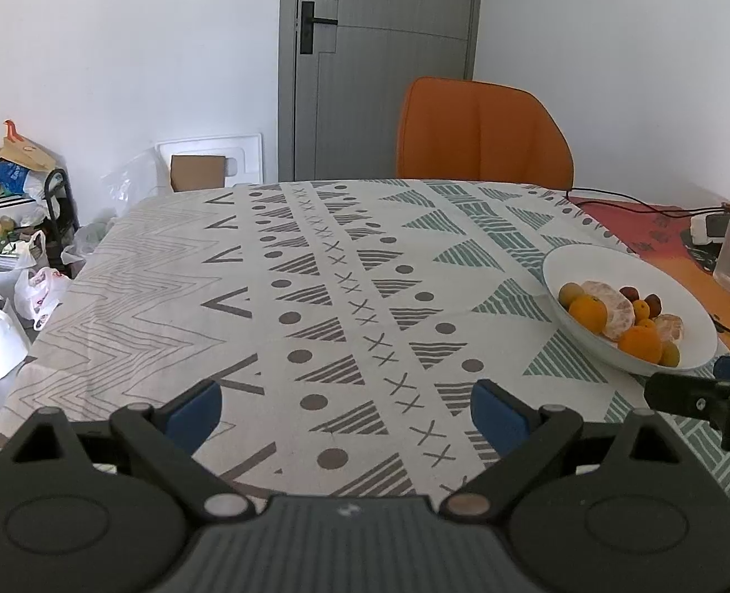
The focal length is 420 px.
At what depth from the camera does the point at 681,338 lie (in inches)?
12.44

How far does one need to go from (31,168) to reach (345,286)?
5.587ft

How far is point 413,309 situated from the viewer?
14.48 inches

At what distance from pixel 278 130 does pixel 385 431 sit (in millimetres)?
1660

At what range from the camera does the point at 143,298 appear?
0.345m

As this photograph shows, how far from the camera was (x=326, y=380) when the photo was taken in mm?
291

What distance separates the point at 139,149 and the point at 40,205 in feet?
1.664

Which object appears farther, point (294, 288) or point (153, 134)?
point (153, 134)

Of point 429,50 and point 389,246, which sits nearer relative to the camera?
point 389,246

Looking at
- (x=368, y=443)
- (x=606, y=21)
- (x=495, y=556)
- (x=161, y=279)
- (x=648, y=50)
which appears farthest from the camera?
(x=606, y=21)

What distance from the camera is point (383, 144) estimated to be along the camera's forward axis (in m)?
1.807

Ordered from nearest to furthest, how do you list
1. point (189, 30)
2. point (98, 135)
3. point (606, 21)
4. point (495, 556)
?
1. point (495, 556)
2. point (606, 21)
3. point (189, 30)
4. point (98, 135)

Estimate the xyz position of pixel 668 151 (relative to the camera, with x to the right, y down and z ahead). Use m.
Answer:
(0.806, -0.374, 0.824)

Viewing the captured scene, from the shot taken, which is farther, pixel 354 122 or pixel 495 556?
pixel 354 122

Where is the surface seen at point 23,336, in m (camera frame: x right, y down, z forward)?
(-1.218, 0.154, 1.099)

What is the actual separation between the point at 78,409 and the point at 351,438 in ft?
0.637

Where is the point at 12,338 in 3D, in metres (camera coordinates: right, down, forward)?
(-1.201, 0.156, 1.027)

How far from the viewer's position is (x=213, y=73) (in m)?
1.445

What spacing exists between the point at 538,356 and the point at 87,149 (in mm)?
1896

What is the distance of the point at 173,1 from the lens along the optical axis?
121.5 centimetres

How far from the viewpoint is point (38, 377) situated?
0.811 feet

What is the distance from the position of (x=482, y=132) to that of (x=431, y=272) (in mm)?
655

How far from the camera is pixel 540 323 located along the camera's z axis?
35.9 cm
